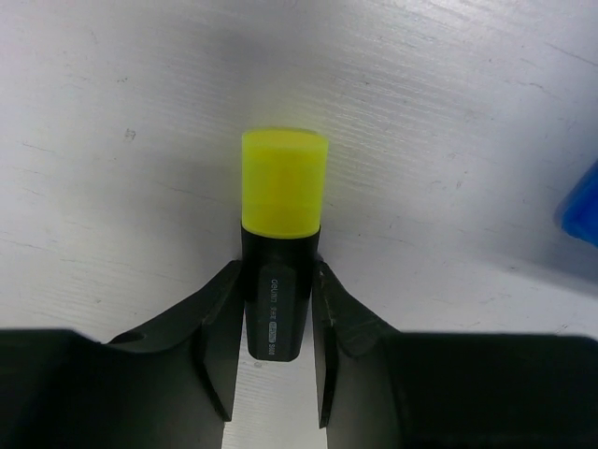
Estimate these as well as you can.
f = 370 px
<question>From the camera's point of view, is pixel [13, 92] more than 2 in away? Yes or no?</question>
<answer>yes</answer>
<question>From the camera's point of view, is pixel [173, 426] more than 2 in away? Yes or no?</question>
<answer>yes</answer>
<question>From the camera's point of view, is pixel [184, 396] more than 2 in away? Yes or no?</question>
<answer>yes</answer>
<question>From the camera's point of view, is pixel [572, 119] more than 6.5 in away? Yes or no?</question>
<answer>no</answer>
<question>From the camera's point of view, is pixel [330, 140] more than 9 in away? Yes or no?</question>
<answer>no</answer>
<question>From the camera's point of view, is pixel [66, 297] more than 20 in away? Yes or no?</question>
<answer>no</answer>
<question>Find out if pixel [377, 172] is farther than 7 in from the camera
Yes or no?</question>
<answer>no</answer>
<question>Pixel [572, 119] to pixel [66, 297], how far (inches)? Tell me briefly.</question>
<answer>Estimated: 8.2 in.</answer>
